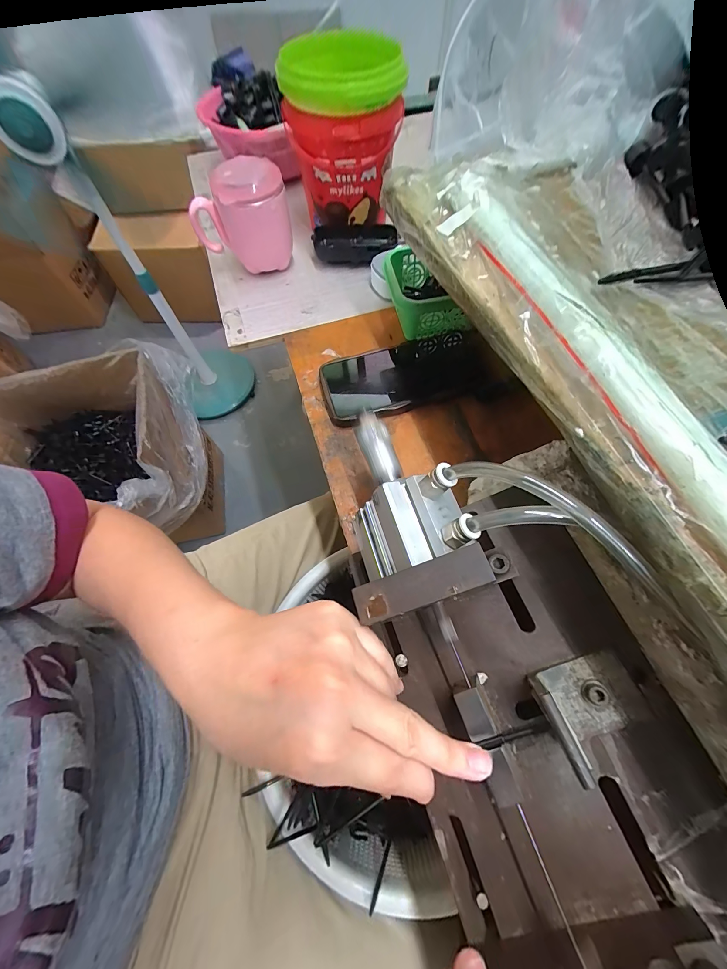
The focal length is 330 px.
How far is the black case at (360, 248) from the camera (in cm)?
42.9
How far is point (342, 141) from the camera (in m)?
0.340
